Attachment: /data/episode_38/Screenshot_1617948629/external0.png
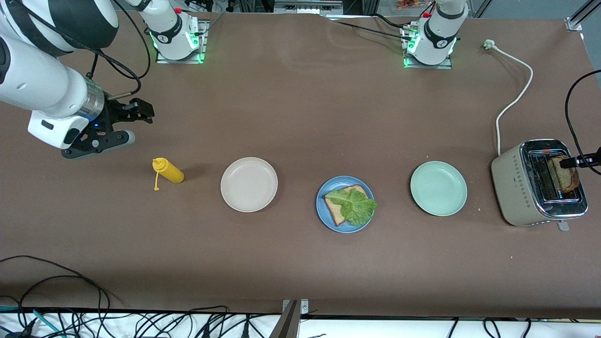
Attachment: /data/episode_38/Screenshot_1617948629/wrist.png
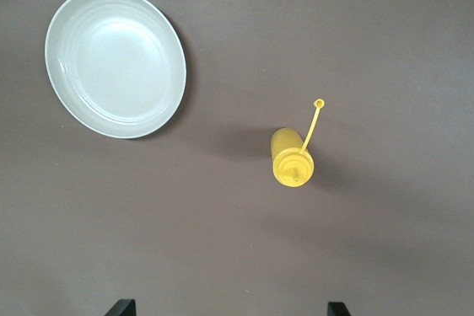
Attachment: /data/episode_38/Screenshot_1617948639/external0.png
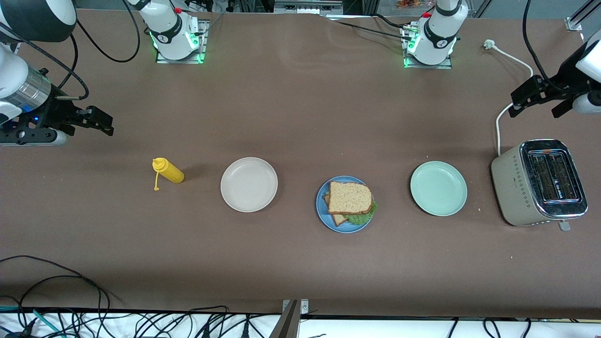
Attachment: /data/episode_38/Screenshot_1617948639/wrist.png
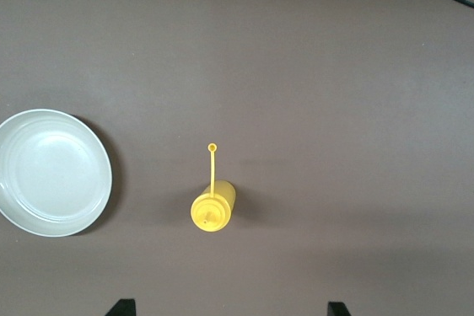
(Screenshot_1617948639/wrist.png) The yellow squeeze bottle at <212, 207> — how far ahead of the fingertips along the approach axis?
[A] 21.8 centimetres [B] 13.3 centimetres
A
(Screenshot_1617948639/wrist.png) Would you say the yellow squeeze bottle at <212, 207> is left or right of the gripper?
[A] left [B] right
A
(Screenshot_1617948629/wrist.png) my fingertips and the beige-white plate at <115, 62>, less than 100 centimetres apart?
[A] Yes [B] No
A
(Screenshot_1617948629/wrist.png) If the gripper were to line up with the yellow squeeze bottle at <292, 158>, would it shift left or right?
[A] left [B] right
B
